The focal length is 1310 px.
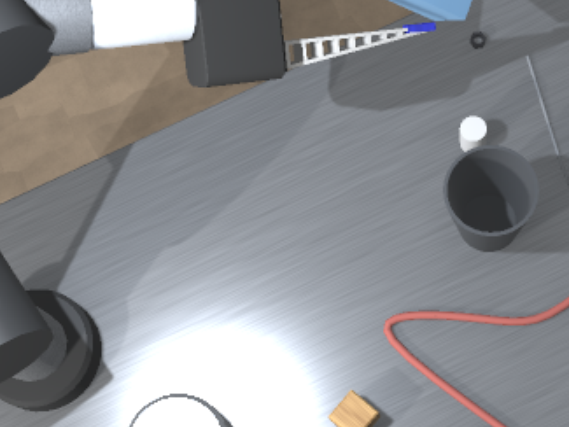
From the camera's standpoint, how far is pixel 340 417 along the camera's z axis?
1.045 meters

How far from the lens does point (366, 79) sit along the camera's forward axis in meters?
1.153

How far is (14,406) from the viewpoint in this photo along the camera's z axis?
1112 mm

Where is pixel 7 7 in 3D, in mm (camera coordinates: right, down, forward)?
(-167, -125, 805)

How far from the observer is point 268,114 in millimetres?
1156

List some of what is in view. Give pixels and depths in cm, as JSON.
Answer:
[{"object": "cup", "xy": [491, 196], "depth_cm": 110.5}, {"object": "block", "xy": [354, 417], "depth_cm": 104.4}]

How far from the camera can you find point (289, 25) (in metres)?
2.213

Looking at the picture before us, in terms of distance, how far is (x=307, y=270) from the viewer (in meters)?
1.112

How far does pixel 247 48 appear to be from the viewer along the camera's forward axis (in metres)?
0.877

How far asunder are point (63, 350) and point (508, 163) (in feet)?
1.280

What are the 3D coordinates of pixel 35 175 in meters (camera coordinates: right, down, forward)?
(-0.409, -0.062, 2.195)

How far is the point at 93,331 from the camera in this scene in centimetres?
109.5
